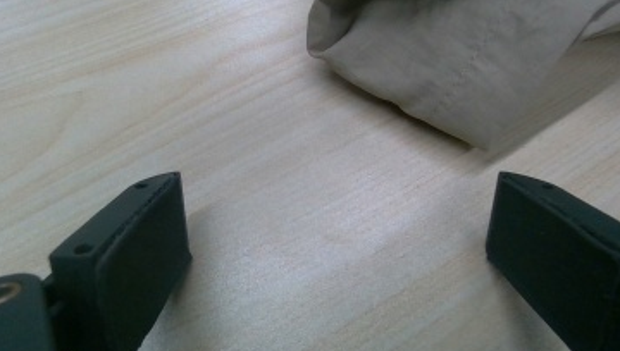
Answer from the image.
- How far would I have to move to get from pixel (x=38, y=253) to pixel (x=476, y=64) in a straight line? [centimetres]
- roughly 13.6 centimeters
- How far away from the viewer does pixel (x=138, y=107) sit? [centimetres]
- roughly 12.7 centimeters
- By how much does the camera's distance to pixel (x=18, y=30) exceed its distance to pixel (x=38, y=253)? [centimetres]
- roughly 3.9 centimeters
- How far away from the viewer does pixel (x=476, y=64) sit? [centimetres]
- roughly 10.8 centimeters
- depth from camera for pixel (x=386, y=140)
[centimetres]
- roughly 12.4 centimeters
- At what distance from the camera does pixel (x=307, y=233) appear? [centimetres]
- roughly 10.9 centimeters
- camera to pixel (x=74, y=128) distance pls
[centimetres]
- roughly 12.3 centimeters
